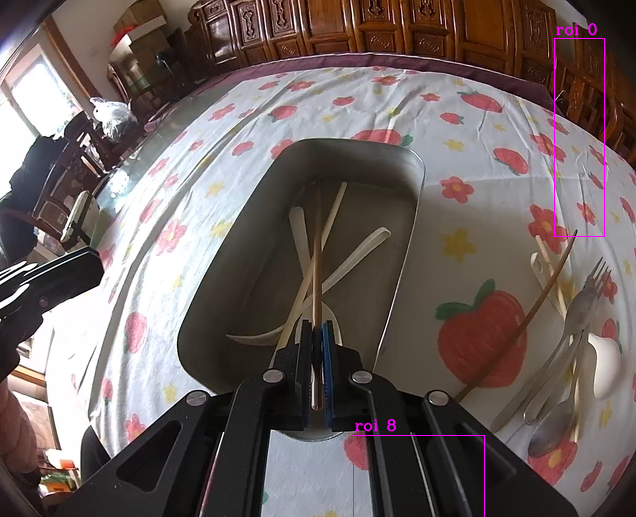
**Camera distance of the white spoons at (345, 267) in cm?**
18.4

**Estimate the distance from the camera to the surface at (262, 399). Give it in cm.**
6.7

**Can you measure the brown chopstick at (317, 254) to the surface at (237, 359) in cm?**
10.3

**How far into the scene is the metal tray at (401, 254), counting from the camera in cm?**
18.5

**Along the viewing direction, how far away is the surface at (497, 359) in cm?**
13.1

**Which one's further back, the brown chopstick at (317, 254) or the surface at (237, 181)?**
surface at (237, 181)

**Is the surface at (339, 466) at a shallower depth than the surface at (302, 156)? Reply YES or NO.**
YES

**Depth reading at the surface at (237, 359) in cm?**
17.7

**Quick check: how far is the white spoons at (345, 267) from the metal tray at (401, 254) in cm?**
4.6

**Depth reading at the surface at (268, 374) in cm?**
7.9

